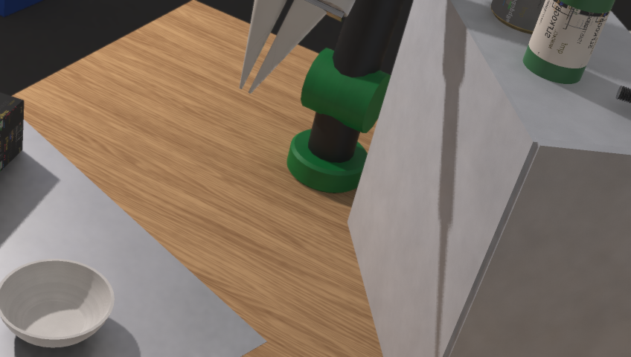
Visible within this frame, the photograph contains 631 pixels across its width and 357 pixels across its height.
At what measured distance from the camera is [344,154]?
3.762ft

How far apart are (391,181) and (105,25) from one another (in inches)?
78.89

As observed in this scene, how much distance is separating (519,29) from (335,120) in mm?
344

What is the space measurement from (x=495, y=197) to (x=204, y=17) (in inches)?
34.28

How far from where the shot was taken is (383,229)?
97.6cm

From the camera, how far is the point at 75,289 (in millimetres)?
905

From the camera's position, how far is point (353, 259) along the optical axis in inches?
41.70

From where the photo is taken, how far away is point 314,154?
3.786 ft

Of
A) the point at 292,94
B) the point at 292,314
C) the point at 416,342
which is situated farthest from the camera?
the point at 292,94

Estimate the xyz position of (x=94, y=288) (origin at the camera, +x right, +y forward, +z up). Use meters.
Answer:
(-0.218, 0.900, -0.108)

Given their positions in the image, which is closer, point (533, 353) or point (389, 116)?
point (533, 353)

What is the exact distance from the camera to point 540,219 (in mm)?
702

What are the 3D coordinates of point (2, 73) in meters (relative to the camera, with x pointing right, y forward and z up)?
(-0.839, 2.443, 0.282)

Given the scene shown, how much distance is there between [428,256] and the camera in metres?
0.843

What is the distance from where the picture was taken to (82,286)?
0.904 metres

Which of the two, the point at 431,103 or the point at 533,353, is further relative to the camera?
the point at 431,103

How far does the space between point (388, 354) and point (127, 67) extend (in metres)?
0.607

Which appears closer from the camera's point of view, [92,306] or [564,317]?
[564,317]

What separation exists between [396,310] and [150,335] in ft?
0.803

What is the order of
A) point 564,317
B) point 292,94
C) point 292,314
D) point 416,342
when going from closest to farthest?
point 564,317
point 416,342
point 292,314
point 292,94

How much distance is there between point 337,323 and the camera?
38.05 inches

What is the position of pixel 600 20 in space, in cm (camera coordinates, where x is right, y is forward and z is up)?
(22.5, 72.2, 12.5)

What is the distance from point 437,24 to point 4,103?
19.78 inches
